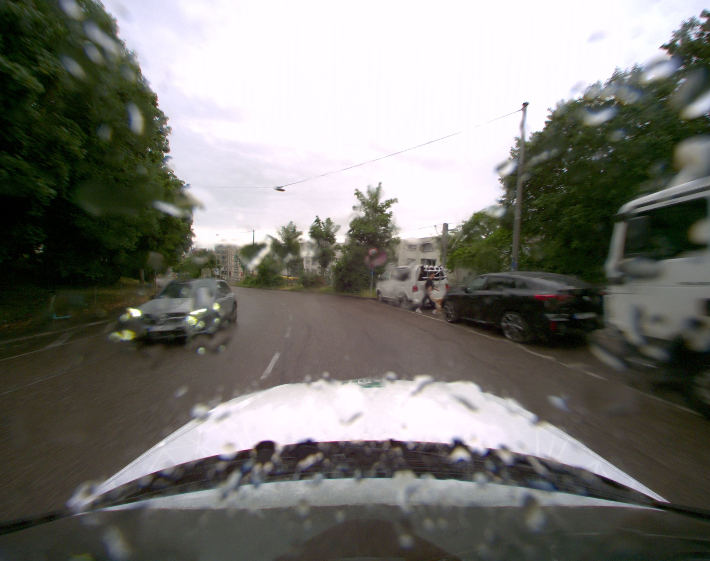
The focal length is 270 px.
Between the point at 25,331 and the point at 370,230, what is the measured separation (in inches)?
581

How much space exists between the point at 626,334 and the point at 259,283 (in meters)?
41.9

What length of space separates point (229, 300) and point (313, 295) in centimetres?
1346

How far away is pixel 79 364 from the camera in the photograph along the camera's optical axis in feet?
17.3

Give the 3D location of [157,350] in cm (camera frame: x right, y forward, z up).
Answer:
(-475, 623, -166)

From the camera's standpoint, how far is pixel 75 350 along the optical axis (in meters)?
6.38

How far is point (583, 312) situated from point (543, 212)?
19.3 metres

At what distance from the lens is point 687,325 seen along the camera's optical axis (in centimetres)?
282

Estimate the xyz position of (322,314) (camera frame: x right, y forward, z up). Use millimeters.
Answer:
(-1609, 11320, -1490)

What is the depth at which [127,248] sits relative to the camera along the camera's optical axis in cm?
1202

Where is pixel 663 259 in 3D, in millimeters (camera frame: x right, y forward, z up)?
(3446, 3016, 220)

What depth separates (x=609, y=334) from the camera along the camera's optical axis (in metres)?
3.59

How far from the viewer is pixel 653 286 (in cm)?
313

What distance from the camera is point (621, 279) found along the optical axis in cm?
345

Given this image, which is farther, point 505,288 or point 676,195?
point 505,288

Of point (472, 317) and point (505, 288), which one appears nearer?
point (505, 288)

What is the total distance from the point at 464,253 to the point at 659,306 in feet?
104

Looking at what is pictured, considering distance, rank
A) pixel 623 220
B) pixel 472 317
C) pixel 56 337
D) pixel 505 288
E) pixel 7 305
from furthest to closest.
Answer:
pixel 7 305 → pixel 56 337 → pixel 472 317 → pixel 505 288 → pixel 623 220

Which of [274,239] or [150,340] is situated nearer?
[150,340]

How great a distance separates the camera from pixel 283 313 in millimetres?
11892

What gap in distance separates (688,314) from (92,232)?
1516cm

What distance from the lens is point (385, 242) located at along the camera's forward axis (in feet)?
59.7

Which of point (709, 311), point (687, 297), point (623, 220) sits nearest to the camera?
point (709, 311)
